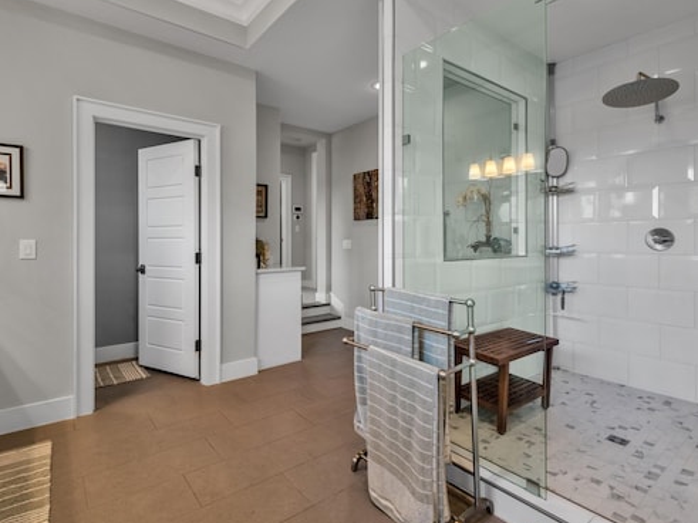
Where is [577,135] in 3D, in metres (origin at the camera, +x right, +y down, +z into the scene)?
(1.97, -1.09, 3.19)

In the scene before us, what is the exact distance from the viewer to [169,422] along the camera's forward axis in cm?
250

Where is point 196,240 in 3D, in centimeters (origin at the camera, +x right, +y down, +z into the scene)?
(-127, -18, 316)

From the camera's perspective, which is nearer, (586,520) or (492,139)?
(586,520)

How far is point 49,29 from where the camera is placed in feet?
7.77

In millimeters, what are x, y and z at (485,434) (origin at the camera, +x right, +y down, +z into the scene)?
(739, 931, 2088)

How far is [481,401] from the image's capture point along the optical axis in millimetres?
2122

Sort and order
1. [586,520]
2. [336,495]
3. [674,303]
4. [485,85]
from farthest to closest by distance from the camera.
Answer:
[674,303] > [485,85] > [336,495] > [586,520]

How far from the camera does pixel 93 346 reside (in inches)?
104

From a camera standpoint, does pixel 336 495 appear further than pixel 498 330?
No

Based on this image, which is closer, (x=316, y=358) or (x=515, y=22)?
(x=515, y=22)

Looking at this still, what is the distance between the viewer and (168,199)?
327 centimetres

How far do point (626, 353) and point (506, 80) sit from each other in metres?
2.34

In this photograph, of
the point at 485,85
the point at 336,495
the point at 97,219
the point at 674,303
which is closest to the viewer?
the point at 336,495

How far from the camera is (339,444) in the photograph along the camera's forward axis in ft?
7.31

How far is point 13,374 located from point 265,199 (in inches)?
103

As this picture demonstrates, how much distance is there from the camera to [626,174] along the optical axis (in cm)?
293

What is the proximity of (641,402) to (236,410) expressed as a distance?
2818 millimetres

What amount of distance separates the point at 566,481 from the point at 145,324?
3356 millimetres

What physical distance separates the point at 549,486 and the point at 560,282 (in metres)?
2.04

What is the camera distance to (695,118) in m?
2.58

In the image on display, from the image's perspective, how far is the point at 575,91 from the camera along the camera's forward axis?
3.19 meters

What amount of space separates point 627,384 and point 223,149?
3720mm
